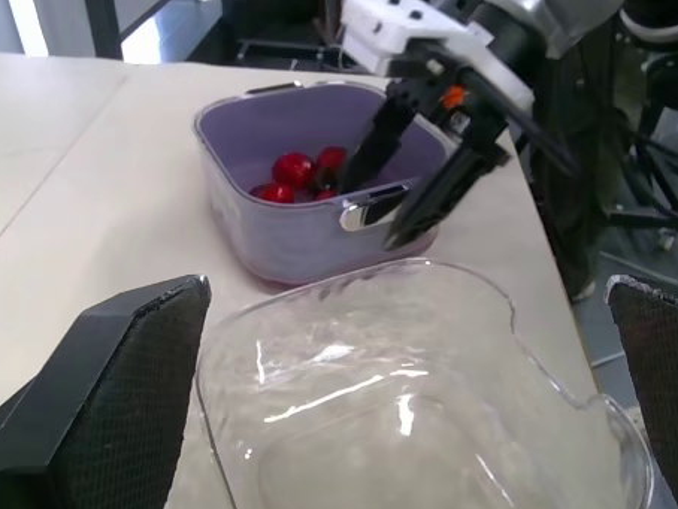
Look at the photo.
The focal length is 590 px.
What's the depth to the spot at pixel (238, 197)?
12.9 in.

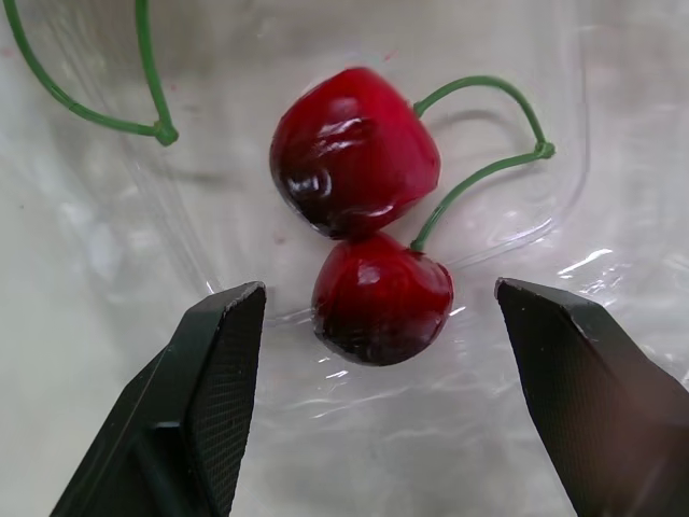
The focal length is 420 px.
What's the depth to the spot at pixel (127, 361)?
4.4 in.

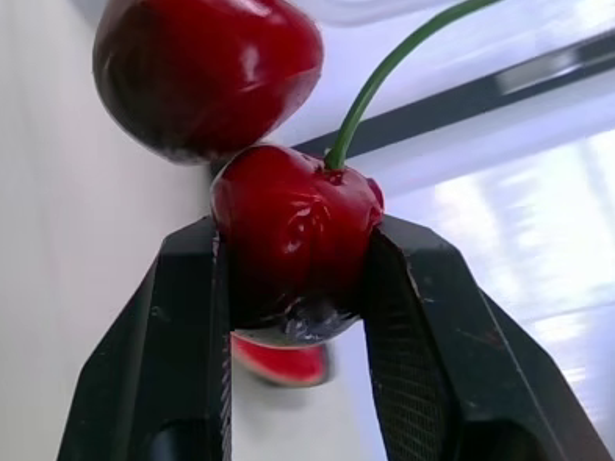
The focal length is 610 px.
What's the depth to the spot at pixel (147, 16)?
3.0 in.

